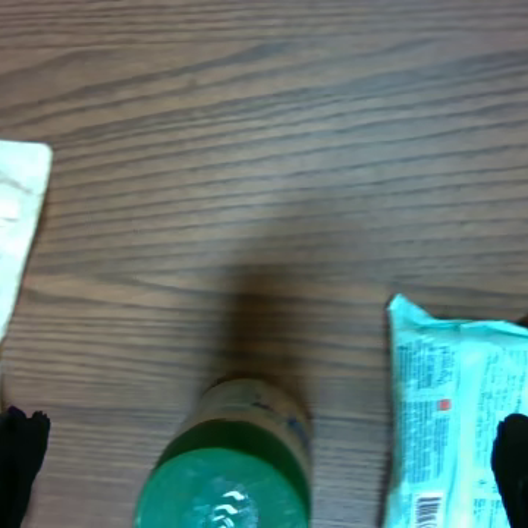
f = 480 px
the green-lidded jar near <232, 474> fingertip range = 8.3 cm
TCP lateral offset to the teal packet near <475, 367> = 9.4 cm to the right
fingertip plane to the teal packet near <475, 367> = 10.5 cm
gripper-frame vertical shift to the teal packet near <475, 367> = 6.2 cm down
